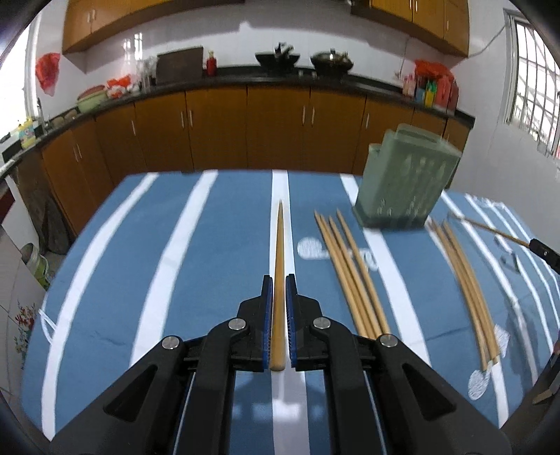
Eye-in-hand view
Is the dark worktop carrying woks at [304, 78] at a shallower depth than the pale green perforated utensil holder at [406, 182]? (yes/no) No
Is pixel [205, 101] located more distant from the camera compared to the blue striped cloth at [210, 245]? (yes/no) Yes
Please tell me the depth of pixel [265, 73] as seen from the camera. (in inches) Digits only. 49.9
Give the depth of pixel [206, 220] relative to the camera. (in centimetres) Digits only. 29.0
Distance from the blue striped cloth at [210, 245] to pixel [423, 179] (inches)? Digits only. 11.5
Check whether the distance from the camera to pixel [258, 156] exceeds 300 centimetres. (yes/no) No
